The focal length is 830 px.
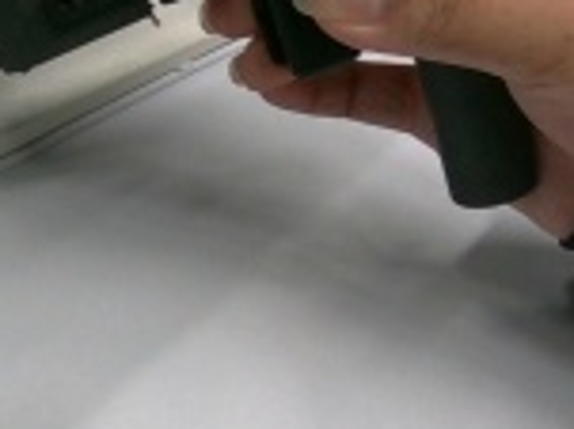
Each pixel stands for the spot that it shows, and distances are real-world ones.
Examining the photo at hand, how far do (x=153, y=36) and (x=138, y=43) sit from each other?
0.036 ft

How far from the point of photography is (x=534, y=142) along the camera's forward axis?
0.244 m

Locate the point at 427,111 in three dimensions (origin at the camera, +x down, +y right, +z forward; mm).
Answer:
(-31, 42, 268)

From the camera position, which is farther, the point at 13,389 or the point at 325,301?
the point at 325,301

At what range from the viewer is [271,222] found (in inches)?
11.45

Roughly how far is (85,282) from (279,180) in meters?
0.098

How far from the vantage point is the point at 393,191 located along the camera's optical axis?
0.331 metres

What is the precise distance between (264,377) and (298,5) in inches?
4.01

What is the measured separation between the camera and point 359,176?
0.331 metres

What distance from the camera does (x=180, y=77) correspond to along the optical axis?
0.345 meters

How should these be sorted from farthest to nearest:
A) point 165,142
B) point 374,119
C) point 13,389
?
1. point 165,142
2. point 374,119
3. point 13,389

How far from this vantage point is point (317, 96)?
0.258 metres

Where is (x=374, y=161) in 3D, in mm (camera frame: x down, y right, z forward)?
(-21, 33, 344)

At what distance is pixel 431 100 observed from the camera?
0.794 feet

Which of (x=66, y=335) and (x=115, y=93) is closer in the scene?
(x=66, y=335)

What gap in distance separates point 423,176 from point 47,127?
152 mm

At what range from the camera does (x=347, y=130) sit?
35.6 centimetres

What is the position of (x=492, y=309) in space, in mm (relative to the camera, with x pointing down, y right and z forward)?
(33, 68, 293)

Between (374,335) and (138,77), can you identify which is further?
(138,77)

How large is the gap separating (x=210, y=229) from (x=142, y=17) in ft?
0.311

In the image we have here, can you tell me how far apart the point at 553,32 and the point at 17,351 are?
0.503ft

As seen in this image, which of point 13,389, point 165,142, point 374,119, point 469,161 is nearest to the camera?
point 13,389

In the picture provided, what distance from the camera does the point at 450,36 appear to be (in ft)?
0.661
